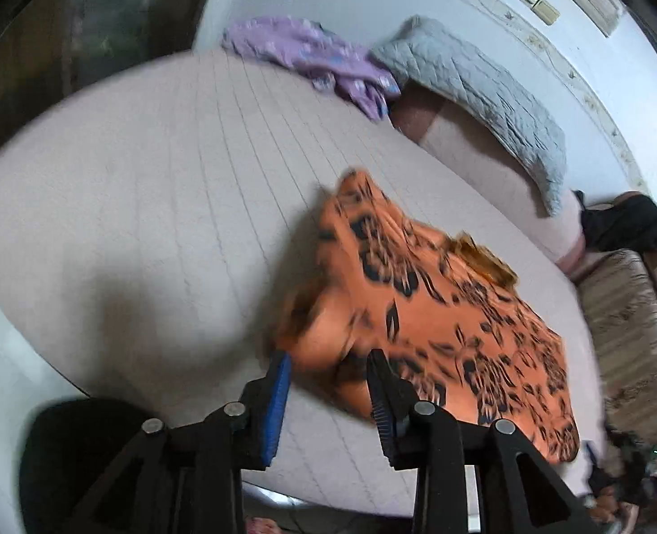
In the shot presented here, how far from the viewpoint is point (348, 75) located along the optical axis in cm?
47.4

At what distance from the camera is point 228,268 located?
7.85 inches

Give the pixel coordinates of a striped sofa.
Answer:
(632, 328)

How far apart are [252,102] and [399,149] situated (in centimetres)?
29.7

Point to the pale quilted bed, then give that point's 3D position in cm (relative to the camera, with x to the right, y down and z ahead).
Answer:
(157, 193), at (-15.4, -6.9, 20.8)

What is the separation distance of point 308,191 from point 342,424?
9.12 inches

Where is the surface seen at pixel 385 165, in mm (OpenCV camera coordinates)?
(93, -168, 425)

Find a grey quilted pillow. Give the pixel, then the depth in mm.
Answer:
(475,94), 465 mm

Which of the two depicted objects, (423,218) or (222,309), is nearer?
(222,309)

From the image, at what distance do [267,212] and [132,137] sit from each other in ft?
0.654

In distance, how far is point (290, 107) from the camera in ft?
1.365

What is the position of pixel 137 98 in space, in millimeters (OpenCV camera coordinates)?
(-288, -264, 283)

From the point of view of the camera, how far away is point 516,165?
0.565 meters

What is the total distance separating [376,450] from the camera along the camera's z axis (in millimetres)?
165

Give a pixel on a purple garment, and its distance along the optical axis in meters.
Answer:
(314, 59), 0.478 meters

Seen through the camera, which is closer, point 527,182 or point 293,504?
point 293,504

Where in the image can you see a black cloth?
(628, 225)

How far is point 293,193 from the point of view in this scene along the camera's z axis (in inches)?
11.04

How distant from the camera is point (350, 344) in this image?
14.0cm

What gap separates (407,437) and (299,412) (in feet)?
0.369

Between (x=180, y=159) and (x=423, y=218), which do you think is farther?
(x=423, y=218)

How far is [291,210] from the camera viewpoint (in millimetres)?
265
